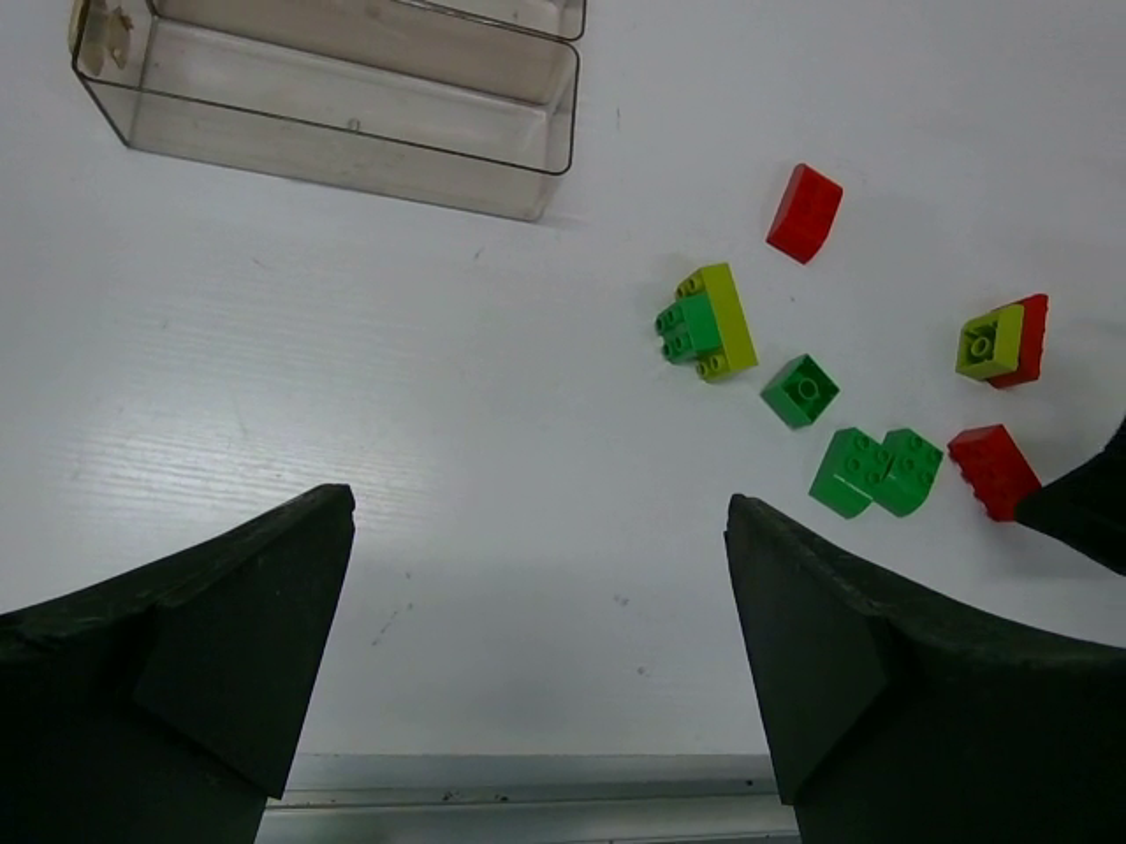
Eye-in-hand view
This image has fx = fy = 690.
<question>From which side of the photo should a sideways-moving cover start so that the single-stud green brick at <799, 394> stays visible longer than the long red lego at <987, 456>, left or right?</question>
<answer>right</answer>
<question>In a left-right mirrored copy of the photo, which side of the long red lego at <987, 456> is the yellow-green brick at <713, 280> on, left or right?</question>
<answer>right</answer>
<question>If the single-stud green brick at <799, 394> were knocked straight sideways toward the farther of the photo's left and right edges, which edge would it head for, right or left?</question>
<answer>left</answer>
